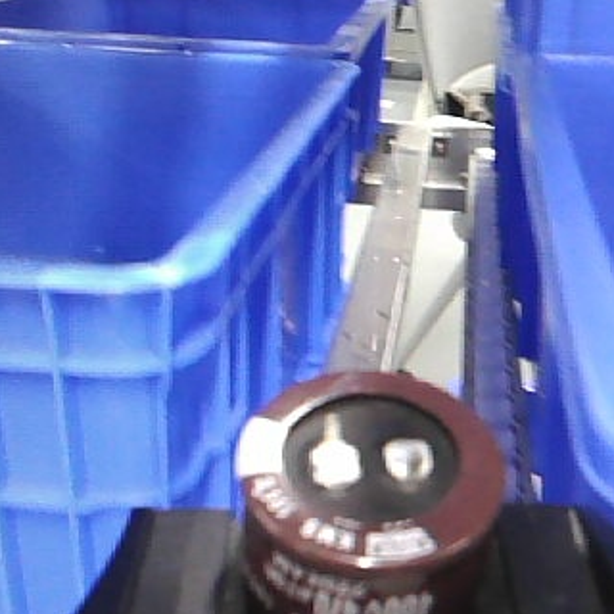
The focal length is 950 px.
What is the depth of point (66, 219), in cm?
70.0
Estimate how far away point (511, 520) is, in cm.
10.6
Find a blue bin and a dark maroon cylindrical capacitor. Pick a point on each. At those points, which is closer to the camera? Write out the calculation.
Blue bin: at (98, 348), depth ≈ 27.5 cm
Dark maroon cylindrical capacitor: at (371, 474), depth ≈ 9.8 cm
Depths: 9.8 < 27.5
Closer: dark maroon cylindrical capacitor
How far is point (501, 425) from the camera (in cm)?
54.0
